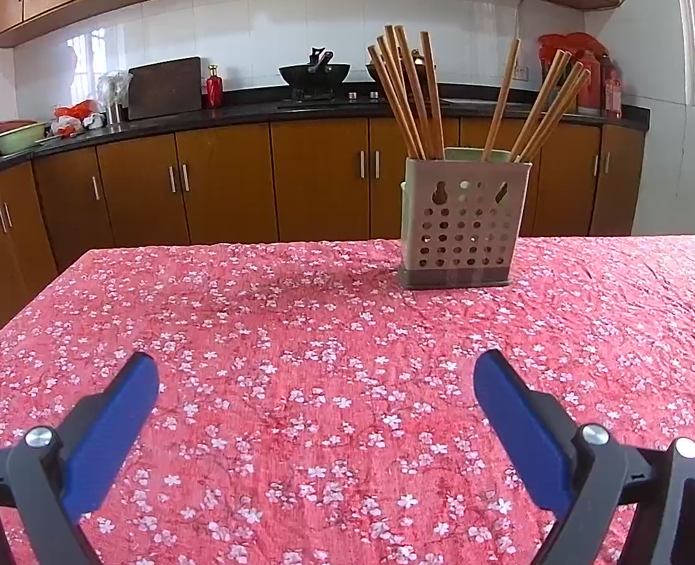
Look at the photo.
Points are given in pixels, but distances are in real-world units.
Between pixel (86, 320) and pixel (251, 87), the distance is 1.72m.
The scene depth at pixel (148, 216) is 1.42m.
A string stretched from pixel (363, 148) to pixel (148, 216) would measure 0.92m.
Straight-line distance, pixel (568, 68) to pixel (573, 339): 2.08m.
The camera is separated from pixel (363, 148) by 1.40m.
